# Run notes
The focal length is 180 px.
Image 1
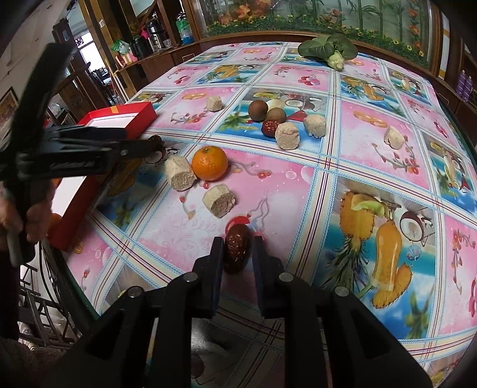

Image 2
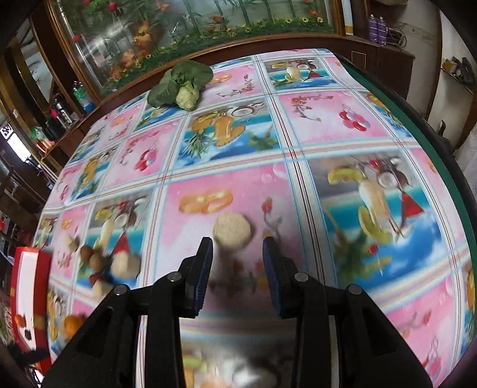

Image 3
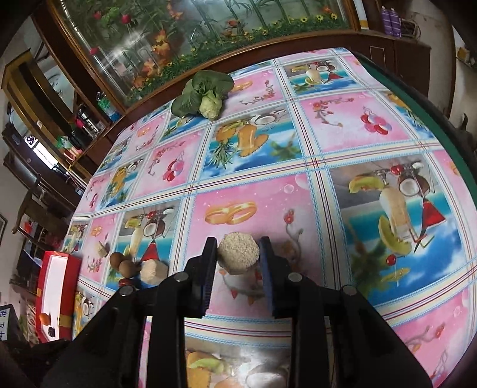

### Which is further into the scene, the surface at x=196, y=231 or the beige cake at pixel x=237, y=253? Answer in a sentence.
Depth comparison of the surface at x=196, y=231 and the beige cake at pixel x=237, y=253: the farther is the surface at x=196, y=231.

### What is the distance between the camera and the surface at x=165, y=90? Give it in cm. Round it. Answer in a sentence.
The distance from the camera to the surface at x=165, y=90 is 104 centimetres.

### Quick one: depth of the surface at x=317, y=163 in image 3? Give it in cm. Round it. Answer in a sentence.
Along the camera's viewing axis, the surface at x=317, y=163 in image 3 is 17 centimetres out.

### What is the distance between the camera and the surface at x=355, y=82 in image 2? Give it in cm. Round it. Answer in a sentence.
The surface at x=355, y=82 in image 2 lies at roughly 24 centimetres from the camera.

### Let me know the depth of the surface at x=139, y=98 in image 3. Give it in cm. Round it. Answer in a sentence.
The estimated depth of the surface at x=139, y=98 in image 3 from the camera is 112 centimetres.

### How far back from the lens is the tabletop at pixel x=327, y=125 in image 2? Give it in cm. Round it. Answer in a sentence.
The tabletop at pixel x=327, y=125 in image 2 appears at a camera distance of 19 centimetres.

